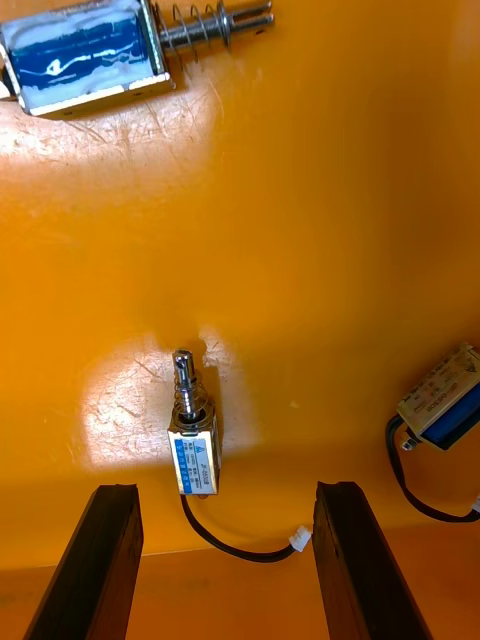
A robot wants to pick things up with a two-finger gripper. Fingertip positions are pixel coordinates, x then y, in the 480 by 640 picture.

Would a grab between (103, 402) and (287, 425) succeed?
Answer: Yes

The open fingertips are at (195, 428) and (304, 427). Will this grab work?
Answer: No

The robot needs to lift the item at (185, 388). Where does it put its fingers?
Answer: [[138, 414], [249, 412]]

